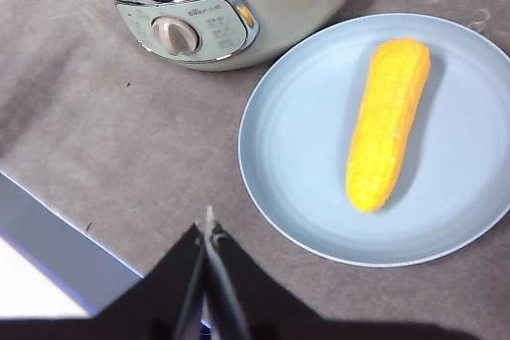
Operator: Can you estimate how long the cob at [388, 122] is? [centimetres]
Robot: Approx. 13.0 cm.
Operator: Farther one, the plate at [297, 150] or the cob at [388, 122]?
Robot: The plate.
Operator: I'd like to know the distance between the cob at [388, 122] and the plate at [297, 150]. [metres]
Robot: Approx. 0.079 m.
